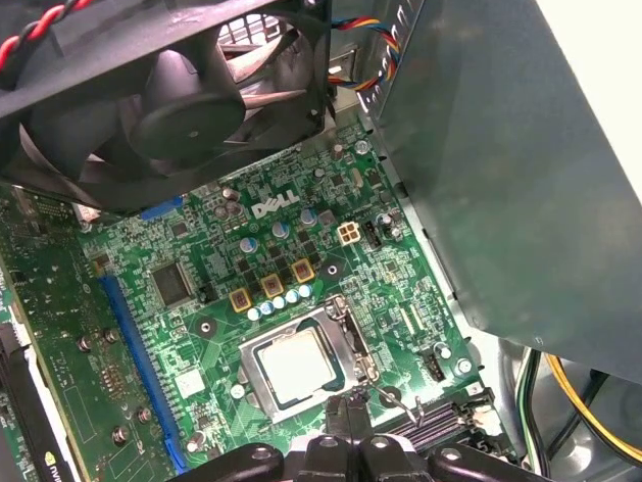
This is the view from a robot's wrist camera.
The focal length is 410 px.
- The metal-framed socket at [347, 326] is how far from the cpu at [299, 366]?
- 33 mm
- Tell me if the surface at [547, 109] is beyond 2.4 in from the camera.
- yes
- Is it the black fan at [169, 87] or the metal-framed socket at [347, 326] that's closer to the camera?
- the black fan
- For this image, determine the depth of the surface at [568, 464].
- 225 mm
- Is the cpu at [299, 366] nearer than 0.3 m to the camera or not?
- yes
